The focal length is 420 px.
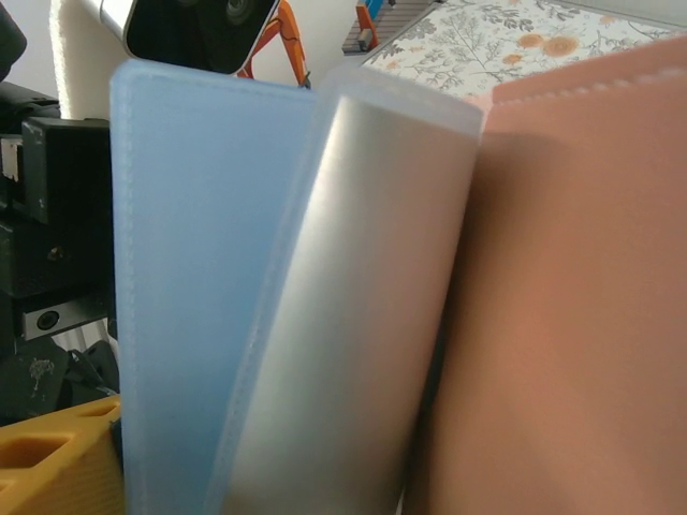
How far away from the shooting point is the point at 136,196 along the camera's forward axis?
71 mm

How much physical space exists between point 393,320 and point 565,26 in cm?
63.1

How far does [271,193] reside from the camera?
7.4 centimetres

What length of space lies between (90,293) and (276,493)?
0.306 ft

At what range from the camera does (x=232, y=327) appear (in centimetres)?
7.6

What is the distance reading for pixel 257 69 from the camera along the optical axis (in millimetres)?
649

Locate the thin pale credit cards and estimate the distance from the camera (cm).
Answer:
(354, 310), 6.1 cm

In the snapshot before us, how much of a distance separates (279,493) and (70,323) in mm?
96

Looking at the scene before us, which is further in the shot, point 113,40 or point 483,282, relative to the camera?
point 113,40

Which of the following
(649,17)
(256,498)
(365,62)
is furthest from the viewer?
(365,62)

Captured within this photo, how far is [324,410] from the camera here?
61 mm

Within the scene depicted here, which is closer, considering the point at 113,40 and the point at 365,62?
the point at 113,40

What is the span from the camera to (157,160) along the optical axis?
0.233 feet

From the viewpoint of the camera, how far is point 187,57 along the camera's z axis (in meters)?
0.11

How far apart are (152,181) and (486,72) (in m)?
0.56

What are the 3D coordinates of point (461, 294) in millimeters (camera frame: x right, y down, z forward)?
(19, 6, 68)

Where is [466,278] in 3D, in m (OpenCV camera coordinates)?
(0.019, 0.003, 0.067)

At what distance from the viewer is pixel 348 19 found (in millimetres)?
690
